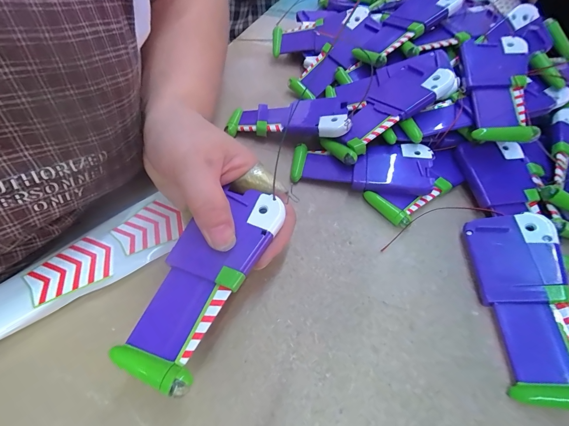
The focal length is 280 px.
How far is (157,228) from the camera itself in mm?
212

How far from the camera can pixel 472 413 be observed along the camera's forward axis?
156 mm

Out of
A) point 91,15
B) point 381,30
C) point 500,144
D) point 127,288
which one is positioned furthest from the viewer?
point 381,30

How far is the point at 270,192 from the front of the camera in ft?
0.60

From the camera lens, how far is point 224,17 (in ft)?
0.96

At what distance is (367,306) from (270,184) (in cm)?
10.4

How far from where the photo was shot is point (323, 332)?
0.584ft

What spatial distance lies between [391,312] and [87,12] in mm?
246

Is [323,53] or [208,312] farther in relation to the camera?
[323,53]

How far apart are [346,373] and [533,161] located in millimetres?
240

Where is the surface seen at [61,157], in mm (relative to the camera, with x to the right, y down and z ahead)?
(-121, -30, 152)

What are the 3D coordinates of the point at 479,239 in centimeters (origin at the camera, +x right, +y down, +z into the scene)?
(14.4, 2.0, 20.7)

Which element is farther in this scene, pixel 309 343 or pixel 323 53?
pixel 323 53

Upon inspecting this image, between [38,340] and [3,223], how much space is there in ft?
0.25

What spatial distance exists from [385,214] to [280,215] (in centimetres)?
10.0

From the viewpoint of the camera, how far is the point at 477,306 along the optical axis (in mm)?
191

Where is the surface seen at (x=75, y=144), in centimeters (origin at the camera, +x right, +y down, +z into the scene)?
(-11.5, -3.8, 15.4)

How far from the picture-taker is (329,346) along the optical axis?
174 millimetres

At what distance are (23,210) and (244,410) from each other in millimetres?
159

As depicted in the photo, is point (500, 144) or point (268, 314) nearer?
point (268, 314)

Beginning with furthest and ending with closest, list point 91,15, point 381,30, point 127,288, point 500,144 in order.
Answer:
1. point 381,30
2. point 500,144
3. point 127,288
4. point 91,15

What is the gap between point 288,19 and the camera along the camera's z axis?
0.45 metres

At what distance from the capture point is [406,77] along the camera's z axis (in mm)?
263
